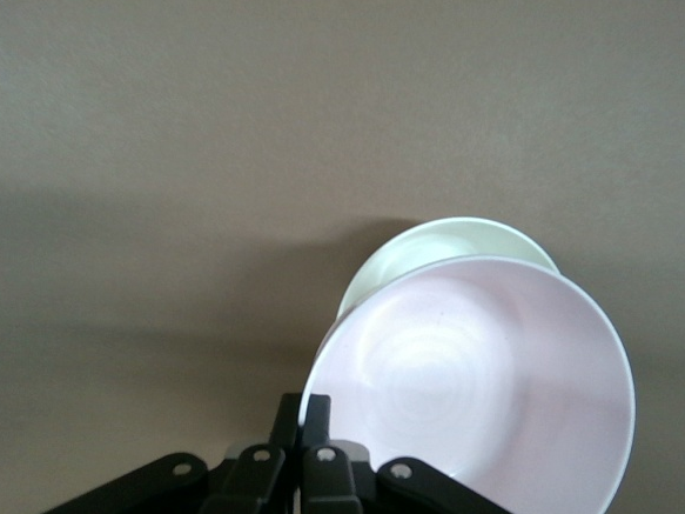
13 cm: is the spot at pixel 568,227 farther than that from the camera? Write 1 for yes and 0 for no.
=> 1
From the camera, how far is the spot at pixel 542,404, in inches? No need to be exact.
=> 8
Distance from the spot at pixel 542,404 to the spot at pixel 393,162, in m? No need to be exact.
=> 0.14
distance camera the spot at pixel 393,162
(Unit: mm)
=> 243
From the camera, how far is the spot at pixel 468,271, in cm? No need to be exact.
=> 18
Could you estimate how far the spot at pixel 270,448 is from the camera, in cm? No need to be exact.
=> 12
